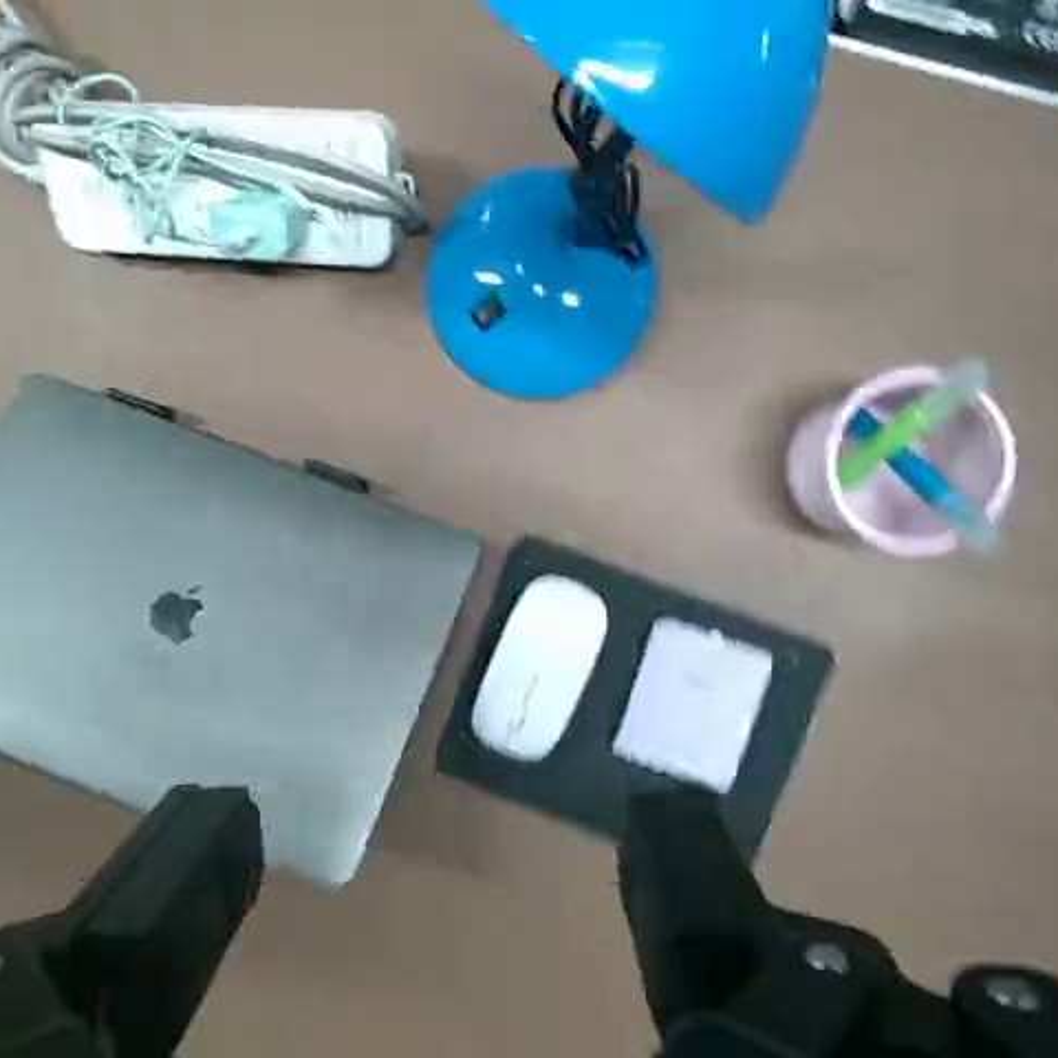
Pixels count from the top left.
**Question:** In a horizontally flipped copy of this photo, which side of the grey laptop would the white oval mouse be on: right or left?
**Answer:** left

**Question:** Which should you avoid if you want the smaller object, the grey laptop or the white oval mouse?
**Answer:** the grey laptop

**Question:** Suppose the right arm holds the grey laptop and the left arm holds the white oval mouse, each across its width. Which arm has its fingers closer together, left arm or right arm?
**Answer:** left arm

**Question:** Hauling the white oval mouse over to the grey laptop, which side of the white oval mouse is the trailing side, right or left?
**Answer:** right

